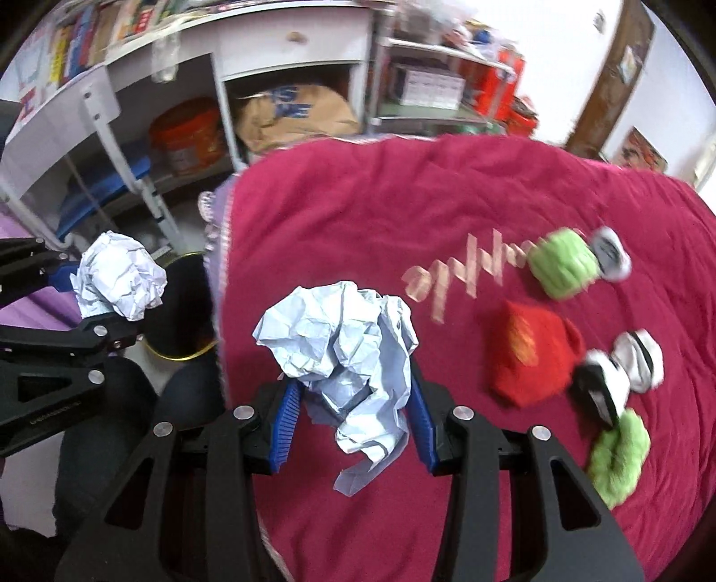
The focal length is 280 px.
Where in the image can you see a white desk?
[291,40]

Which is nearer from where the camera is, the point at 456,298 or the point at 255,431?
the point at 255,431

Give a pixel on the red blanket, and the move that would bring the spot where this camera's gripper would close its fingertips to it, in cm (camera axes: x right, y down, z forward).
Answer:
(402, 215), offset (4.7, -11.2, 12.4)

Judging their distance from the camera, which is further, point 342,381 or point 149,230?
point 149,230

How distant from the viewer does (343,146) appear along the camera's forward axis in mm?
310

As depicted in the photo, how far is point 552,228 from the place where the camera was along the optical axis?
0.893ft

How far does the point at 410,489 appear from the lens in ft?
0.468

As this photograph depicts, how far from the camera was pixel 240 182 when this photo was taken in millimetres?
271

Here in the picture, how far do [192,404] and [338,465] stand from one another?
0.144 m

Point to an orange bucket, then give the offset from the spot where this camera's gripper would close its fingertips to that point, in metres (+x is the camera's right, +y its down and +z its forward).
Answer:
(188, 134), offset (-0.427, -0.449, 0.399)

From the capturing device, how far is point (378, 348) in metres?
0.087

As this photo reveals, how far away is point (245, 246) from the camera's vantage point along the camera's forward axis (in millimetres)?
226

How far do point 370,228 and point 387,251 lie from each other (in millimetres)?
31

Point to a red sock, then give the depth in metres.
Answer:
[532, 353], 0.165 metres

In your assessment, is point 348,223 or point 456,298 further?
point 348,223

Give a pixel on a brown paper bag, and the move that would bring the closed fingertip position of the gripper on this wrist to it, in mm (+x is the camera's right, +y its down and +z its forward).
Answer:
[291, 117], offset (-142, -444, 400)

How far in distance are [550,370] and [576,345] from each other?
0.042 metres

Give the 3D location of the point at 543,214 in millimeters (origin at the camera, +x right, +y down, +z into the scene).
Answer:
(246, -103, 282)

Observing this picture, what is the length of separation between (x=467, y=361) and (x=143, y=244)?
1.129m

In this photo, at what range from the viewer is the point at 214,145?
0.626 m

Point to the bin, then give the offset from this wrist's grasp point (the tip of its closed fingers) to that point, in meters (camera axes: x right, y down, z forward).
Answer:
[183,308], offset (-0.438, 0.002, 0.487)

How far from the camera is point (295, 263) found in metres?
0.214

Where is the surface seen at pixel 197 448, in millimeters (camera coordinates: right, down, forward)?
(-45, 44, 61)
